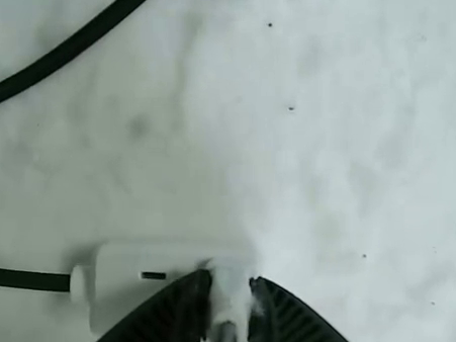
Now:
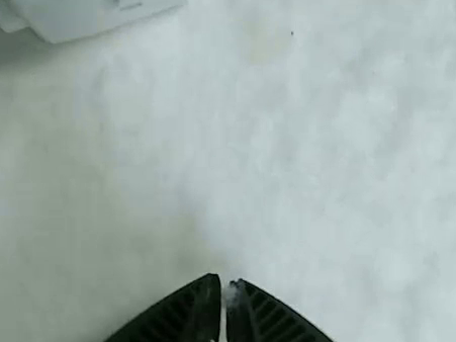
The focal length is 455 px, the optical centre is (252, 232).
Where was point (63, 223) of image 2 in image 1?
out of view
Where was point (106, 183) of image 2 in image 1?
out of view
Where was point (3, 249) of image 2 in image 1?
out of view
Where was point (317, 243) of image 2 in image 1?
out of view
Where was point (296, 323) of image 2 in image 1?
on the gripper
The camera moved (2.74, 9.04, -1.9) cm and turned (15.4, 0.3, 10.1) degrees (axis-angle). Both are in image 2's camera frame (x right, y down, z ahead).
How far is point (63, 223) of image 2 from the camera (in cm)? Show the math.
Same point in image 1: out of view, so can't triangulate
Depth: about 14.2 cm
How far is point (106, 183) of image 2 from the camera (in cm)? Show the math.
Same point in image 1: out of view, so can't triangulate
Depth: about 14.4 cm
